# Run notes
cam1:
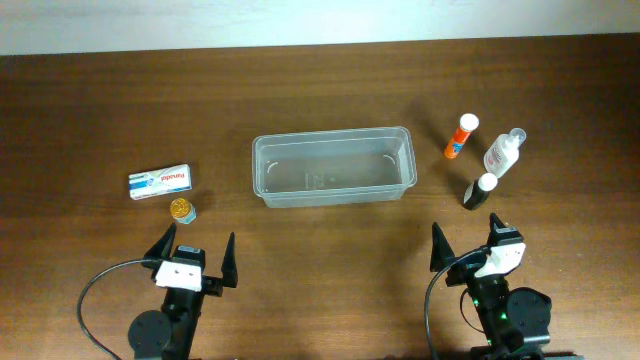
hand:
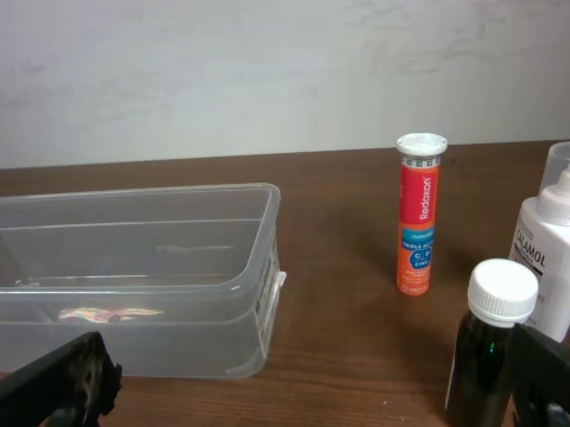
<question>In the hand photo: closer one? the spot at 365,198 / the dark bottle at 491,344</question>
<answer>The dark bottle at 491,344</answer>
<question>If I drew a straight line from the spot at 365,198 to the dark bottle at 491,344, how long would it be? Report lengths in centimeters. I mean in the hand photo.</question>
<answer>30 centimetres</answer>
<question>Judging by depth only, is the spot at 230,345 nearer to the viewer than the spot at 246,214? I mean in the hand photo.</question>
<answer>Yes</answer>
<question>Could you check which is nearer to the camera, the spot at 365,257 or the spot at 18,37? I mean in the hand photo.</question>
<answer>The spot at 365,257</answer>
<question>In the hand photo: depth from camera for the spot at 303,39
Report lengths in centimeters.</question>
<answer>54 centimetres</answer>
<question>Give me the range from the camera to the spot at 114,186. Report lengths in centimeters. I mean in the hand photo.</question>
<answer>61 centimetres</answer>
